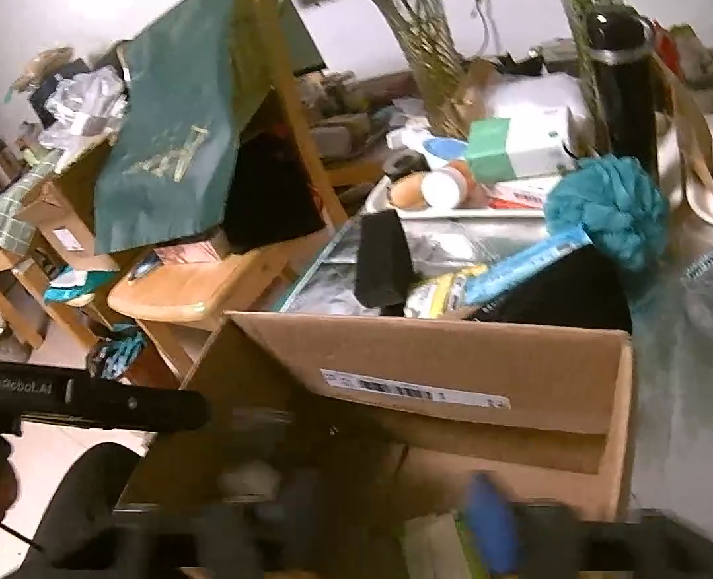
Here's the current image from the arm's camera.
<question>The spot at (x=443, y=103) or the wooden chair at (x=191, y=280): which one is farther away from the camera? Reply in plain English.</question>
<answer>When the spot at (x=443, y=103) and the wooden chair at (x=191, y=280) are compared by camera distance, the farther is the wooden chair at (x=191, y=280).</answer>
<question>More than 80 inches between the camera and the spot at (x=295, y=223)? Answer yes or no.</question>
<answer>No.</answer>
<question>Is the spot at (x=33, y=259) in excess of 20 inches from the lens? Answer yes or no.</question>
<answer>Yes.</answer>
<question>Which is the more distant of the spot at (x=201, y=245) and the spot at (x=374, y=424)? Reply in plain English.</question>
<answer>Between the spot at (x=201, y=245) and the spot at (x=374, y=424), the object deeper in the scene is the spot at (x=201, y=245).</answer>
